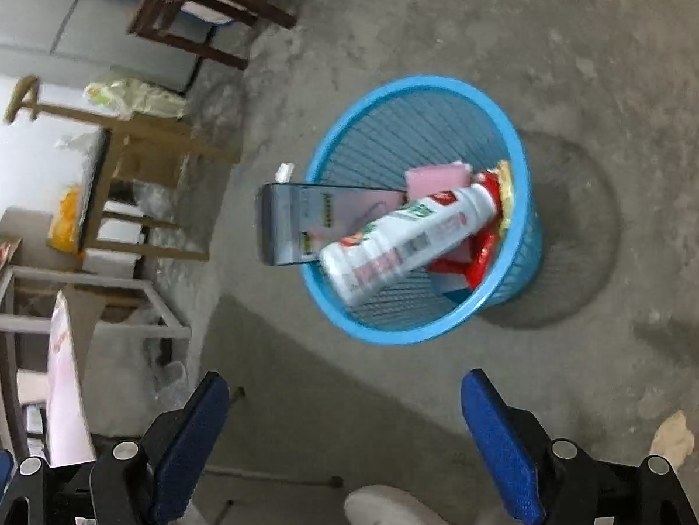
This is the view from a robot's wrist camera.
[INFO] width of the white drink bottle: 0.059 m
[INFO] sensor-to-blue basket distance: 0.357 m
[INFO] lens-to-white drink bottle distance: 0.330 m
